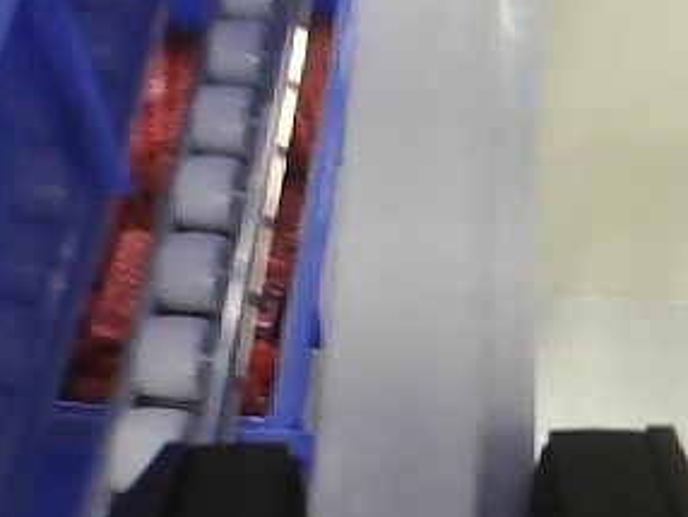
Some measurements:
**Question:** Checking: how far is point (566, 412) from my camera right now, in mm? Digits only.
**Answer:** 343

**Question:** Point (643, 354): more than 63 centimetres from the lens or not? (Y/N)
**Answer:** N

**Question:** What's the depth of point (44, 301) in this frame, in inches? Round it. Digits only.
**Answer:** 16

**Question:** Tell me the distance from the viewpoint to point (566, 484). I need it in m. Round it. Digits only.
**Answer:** 0.10

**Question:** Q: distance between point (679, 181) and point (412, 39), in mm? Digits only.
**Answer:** 180

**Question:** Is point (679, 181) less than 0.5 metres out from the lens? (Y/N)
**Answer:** Y

